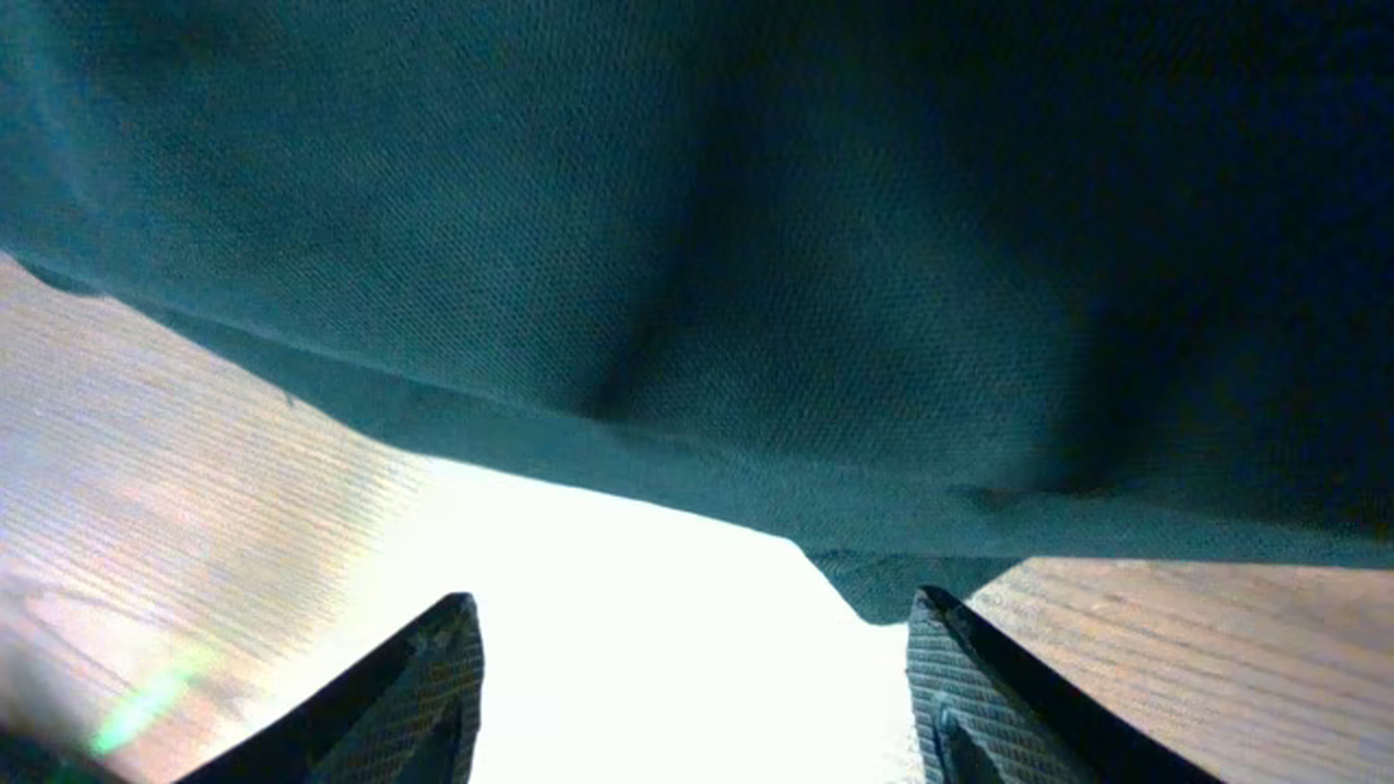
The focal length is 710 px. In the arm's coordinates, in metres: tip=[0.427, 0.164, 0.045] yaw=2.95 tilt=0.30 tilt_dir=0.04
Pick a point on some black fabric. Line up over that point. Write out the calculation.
Black fabric: at (883, 279)
Where the gripper would land: (773, 431)
Offset right in the picture ≈ 0.019 m
Offset up in the picture ≈ 0.046 m
Picture right, in the arm's axes = (cos(yaw), sin(yaw)) = (cos(2.95), sin(2.95)) = (-0.982, 0.190)
Picture up, in the arm's axes = (-sin(yaw), cos(yaw)) = (-0.190, -0.982)
Move = offset right × picture right + offset up × picture up = 0.019 × (-0.982, 0.190) + 0.046 × (-0.190, -0.982) = (-0.027, -0.042) m
New position = tip + move = (0.427, 0.164) + (-0.027, -0.042) = (0.400, 0.122) m
Distance to move = √((-0.027)² + (-0.042)²) = 0.050 m
Lined up before moving (within 0.02 m)? 0.050 ≥ 0.02, so no
